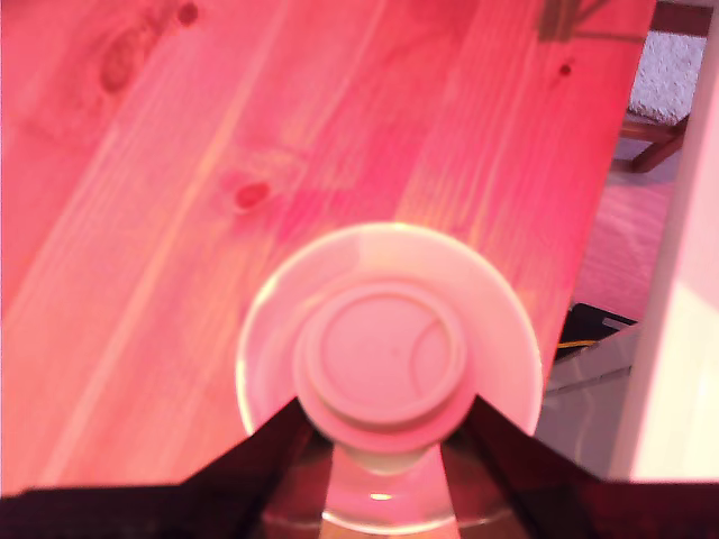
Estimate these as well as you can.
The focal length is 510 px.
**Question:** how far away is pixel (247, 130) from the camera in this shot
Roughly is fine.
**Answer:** 239 millimetres

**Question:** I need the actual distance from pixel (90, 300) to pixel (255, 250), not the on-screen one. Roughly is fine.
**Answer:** 73 millimetres

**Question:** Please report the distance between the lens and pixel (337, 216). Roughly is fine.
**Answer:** 231 millimetres

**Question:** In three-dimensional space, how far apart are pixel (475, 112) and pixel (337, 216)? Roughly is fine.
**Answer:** 85 millimetres

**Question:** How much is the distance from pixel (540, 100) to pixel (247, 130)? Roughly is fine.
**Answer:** 142 millimetres

